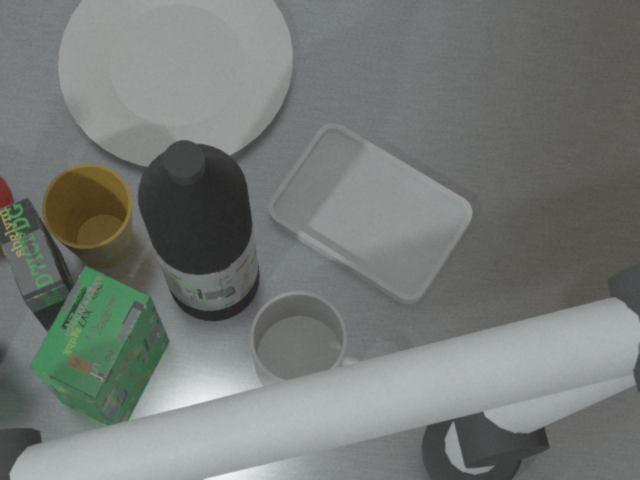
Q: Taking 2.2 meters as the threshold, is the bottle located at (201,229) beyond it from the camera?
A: no
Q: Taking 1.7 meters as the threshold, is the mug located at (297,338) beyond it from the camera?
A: no
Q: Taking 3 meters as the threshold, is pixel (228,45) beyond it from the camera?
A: no
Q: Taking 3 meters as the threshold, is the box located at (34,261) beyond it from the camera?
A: no
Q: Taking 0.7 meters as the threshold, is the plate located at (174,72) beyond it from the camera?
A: yes
